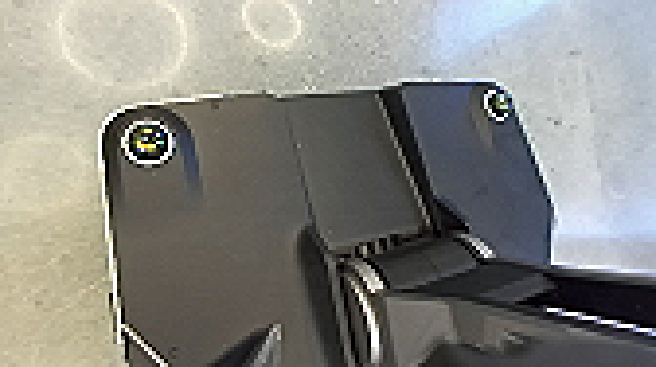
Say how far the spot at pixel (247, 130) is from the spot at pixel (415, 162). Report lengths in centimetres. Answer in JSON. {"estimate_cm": 25.6}
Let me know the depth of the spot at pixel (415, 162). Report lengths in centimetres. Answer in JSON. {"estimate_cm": 54.4}
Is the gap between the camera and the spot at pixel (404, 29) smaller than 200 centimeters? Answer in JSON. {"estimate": true}
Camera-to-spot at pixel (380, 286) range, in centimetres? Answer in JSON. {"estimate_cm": 37.0}
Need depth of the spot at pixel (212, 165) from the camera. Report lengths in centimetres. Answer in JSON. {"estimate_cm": 43.6}
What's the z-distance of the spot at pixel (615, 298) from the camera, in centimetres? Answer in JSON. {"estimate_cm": 27.0}
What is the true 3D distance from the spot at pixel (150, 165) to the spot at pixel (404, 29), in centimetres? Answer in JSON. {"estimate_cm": 77.2}
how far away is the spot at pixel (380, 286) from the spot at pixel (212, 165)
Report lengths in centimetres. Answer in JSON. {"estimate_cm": 24.5}
